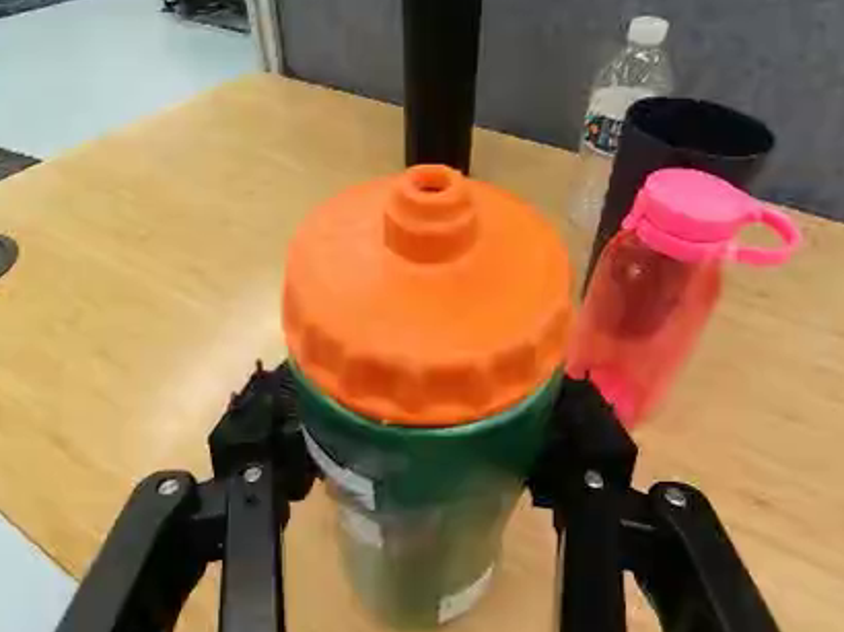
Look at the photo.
Prompt: If this photo were converted to a disparity image with closer points shown lighter, which would be lighter, the ribbed orange lid at pixel (429,283) or the white cap at pixel (647,31)?
Response: The ribbed orange lid.

Prompt: Which fits the blank to make this false, farther from or closer to: 'the ribbed orange lid at pixel (429,283) is ___ the camera than the white cap at pixel (647,31)'?
Response: Farther from.

Prompt: Which side should I shove the black cylindrical cup at pixel (694,132) from, left or right, so it slides out of the frame across the more distant side edge?
Response: Right.

Prompt: Suppose the white cap at pixel (647,31) leans over sideways onto the ribbed orange lid at pixel (429,283). Which side of the white cap at pixel (647,31) should be propped, left or right, camera's view?
Response: Left.

Prompt: Pulling a string tight with the ribbed orange lid at pixel (429,283) as the anchor and the white cap at pixel (647,31) as the far end, which way does it stretch in the image, left or right?
Response: Right.

Prompt: To drag the black cylindrical cup at pixel (694,132) away from the centre of the photo, which way should it be pulled, left or right?
Response: Right.

